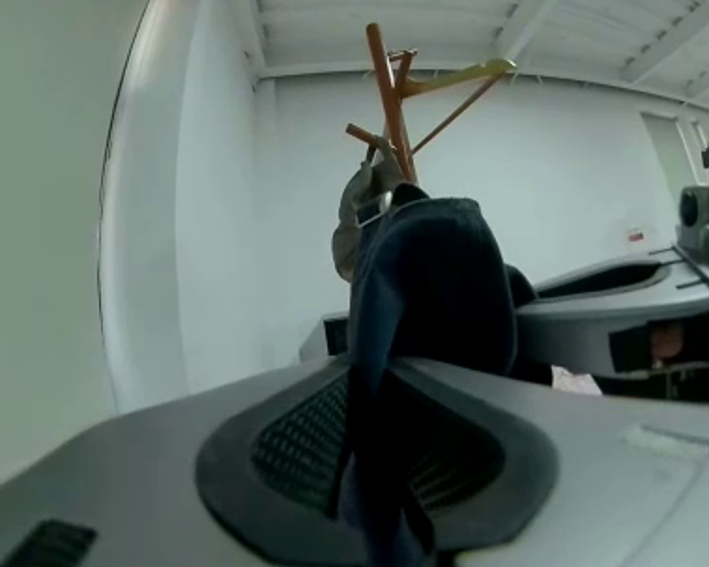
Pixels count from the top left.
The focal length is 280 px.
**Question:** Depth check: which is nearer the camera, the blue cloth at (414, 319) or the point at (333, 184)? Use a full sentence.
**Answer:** Between the point at (333, 184) and the blue cloth at (414, 319), the nearer to the camera turns out to be the blue cloth at (414, 319).

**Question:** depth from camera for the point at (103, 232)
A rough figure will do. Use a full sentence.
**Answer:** The point at (103, 232) has a depth from the camera of 62 cm.

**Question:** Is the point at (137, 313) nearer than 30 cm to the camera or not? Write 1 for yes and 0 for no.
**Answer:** 0

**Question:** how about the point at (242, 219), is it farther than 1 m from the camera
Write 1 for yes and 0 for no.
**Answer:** 1

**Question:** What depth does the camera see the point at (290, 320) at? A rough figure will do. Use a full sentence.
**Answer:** The z-distance from the camera to the point at (290, 320) is 170 cm.

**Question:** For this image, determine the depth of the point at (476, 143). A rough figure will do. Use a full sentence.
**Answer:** Relative to the camera, the point at (476, 143) sits at a depth of 181 cm.

